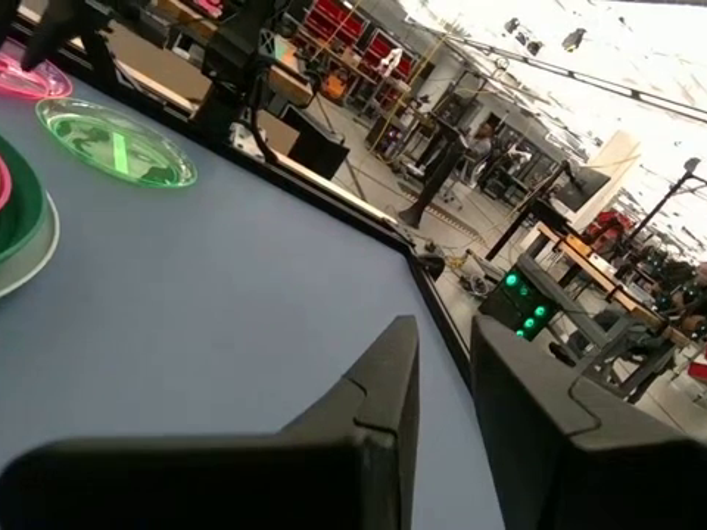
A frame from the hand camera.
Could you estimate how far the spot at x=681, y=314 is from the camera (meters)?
I'd say 2.97 m.
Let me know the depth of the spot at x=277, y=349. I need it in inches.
Somewhere near 17 in.
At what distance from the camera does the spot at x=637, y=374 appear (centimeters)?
About 310 cm.
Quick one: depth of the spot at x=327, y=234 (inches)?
The camera is 29 in from the spot at x=327, y=234.
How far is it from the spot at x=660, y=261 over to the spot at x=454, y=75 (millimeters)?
About 3030 mm, straight-line.
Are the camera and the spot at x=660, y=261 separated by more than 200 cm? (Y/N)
Y
